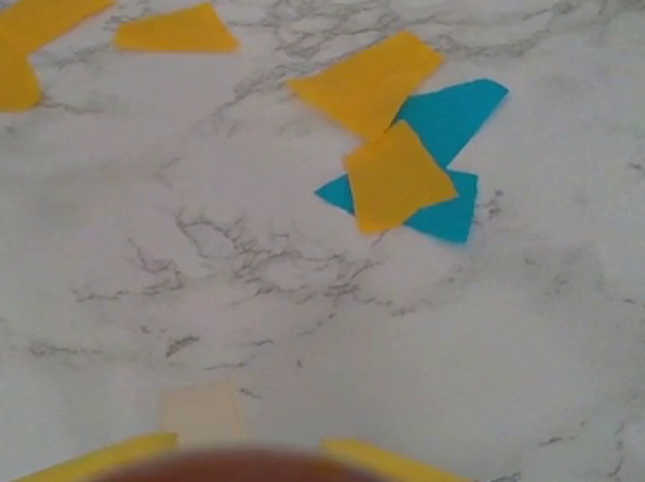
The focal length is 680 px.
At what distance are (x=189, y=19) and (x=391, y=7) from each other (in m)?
0.11

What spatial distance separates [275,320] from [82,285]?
85mm

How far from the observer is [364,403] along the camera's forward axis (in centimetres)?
27.0

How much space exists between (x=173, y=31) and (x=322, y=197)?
13.3 cm

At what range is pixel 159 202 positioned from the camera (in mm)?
309

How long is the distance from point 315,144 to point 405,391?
124 mm

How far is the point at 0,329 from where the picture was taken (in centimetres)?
27.6

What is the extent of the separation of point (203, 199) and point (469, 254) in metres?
0.12

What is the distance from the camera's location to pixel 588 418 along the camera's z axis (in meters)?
0.27

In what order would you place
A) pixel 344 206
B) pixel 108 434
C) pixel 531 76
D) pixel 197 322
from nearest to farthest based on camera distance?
pixel 108 434 → pixel 197 322 → pixel 344 206 → pixel 531 76

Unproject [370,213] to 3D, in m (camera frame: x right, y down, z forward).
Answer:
(0.021, -0.013, 0.311)

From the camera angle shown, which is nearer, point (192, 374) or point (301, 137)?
point (192, 374)

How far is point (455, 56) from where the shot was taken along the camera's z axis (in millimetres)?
359

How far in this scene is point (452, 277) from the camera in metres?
0.30

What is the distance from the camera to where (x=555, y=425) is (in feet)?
0.89

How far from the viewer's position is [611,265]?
30.5 centimetres

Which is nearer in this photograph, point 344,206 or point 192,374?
point 192,374

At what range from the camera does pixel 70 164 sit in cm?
31.7

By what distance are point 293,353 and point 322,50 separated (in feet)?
0.55

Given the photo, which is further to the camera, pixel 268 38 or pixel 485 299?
pixel 268 38

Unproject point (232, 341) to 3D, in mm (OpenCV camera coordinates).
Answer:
(-37, 41, 279)

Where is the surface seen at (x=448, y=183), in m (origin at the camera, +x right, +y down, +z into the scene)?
(0.057, -0.027, 0.320)

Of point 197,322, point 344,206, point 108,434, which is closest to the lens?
point 108,434
